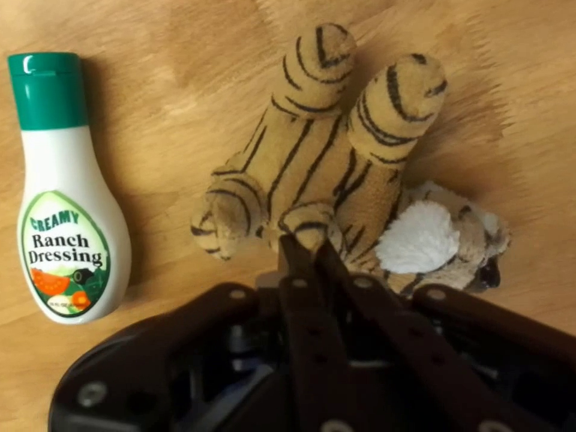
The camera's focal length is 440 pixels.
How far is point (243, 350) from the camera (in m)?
0.122
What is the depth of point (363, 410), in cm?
7.4
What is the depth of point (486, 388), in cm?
7.8
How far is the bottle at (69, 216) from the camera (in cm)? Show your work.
Real size: about 14.4 cm
Edges: (41, 52), (87, 321)
Size in the image = sqrt((87 - 41)^2 + (321 - 52)^2) = 273 px
Distance = focal length * real size / size in the image = 440 * 14.4 / 273 = 23.2 cm
